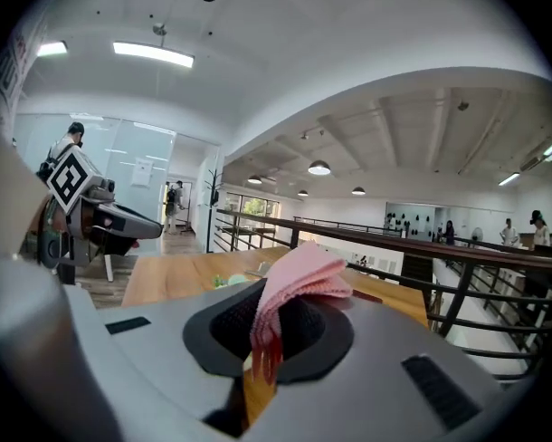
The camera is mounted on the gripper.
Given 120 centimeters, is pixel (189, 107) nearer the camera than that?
no
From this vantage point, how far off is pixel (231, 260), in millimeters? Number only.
701
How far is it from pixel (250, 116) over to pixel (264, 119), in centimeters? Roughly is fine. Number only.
61
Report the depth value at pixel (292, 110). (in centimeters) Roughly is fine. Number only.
120
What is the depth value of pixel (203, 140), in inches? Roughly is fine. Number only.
85
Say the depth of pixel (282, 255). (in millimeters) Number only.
907
